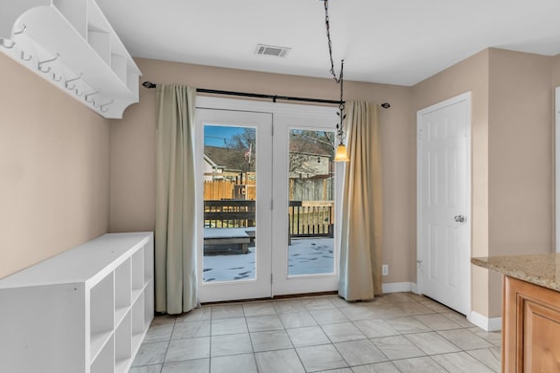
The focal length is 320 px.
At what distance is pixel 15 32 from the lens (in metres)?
1.47

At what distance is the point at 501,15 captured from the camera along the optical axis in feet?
7.82

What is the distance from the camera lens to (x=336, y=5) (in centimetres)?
228

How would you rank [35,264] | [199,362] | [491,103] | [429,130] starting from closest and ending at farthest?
[35,264], [199,362], [491,103], [429,130]

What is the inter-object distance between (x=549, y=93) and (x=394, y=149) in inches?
61.3

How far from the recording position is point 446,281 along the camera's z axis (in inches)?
134

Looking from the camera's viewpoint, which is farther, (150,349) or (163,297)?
(163,297)

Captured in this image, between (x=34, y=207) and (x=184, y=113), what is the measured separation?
5.47 ft

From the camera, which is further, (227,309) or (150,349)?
(227,309)

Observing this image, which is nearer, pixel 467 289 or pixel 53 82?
pixel 53 82

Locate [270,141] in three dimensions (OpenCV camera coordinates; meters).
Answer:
(-0.11, -0.51, 3.61)

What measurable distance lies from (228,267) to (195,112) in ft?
5.61

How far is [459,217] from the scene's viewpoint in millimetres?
3193

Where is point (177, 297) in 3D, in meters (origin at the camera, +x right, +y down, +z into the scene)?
(-1.00, 1.09, 3.15)

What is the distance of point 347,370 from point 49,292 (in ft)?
6.19

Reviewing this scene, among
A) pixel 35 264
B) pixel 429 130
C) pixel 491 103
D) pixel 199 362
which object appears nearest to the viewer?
pixel 35 264

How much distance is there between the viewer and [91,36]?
7.07ft

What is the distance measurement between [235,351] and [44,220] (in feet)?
5.34

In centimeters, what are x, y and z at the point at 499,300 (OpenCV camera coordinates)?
(200, 104, 287)

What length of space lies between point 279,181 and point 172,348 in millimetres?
1919

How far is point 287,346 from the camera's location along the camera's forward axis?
257 cm

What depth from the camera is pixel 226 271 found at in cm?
352

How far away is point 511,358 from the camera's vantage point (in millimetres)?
1252
